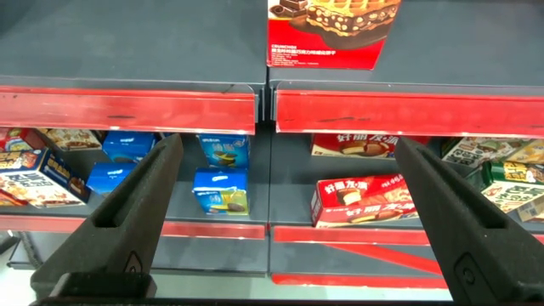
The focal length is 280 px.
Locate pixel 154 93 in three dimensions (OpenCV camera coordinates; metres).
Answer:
(-0.095, -0.048, 0.226)

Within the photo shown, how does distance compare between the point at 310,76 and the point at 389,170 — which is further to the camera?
the point at 389,170

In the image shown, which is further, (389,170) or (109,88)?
(389,170)

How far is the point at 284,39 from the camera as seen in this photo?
0.684 ft

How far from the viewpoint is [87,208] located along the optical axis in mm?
567

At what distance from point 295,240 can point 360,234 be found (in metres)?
0.132

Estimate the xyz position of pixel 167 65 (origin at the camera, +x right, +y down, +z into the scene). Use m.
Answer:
(-0.089, -0.075, 0.237)

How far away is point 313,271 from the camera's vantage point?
82.9 centimetres

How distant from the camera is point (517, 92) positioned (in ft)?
0.727

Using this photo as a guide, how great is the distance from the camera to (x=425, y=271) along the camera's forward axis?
32.64 inches

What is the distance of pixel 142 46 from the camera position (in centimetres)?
25.0

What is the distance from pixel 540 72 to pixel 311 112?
194mm

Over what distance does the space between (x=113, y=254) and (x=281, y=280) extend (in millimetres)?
857

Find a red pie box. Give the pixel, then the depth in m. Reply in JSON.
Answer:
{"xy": [361, 200], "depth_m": 0.472}

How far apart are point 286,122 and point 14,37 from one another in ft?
0.878

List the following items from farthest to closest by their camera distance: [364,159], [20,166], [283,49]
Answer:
[364,159], [20,166], [283,49]

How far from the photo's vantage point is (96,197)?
0.579m

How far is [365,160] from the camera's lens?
0.627 meters
